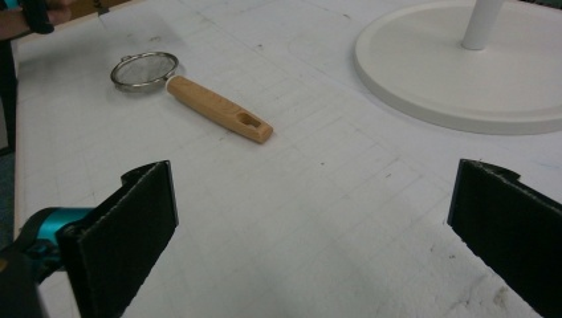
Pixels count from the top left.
The surface at column 491, row 184 or the surface at column 62, row 33, farther from camera?
A: the surface at column 62, row 33
B: the surface at column 491, row 184
Answer: A
Tell me the distance from the camera to the surface at column 489, row 274.
A: 140 millimetres
B: 268 millimetres
Answer: A
i need the depth for the surface at column 424, row 223
A: 163 millimetres
B: 91 millimetres
Answer: A
At what distance from the camera does the surface at column 202, row 111 appear?
A: 248 millimetres
B: 60 millimetres
C: 121 millimetres
Answer: A
